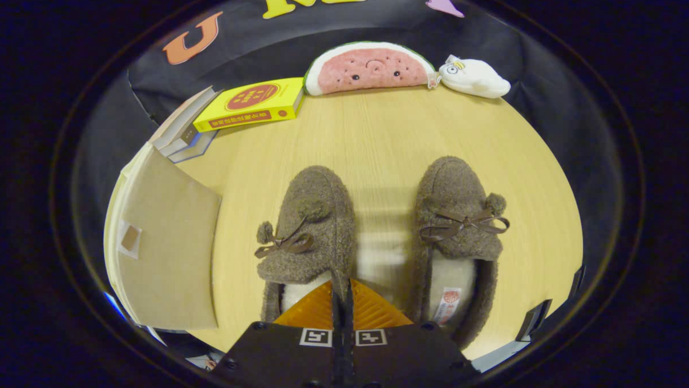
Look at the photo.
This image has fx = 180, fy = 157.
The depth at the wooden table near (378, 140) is two hundred seventy-four millimetres.
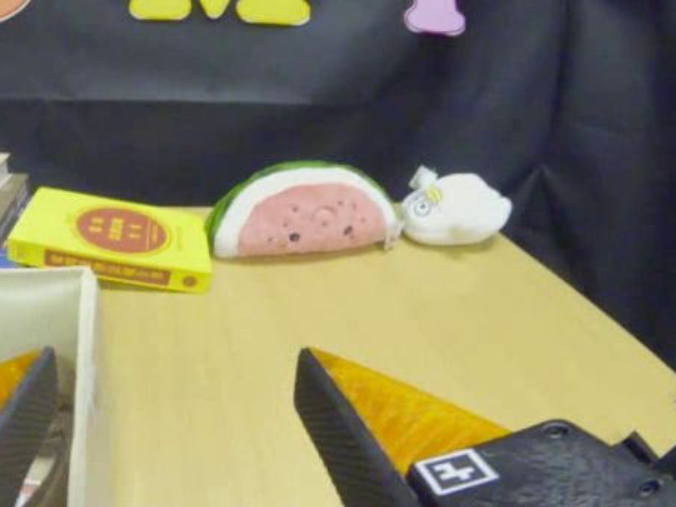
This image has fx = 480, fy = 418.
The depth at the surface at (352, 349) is five hundred sixty-five millimetres.
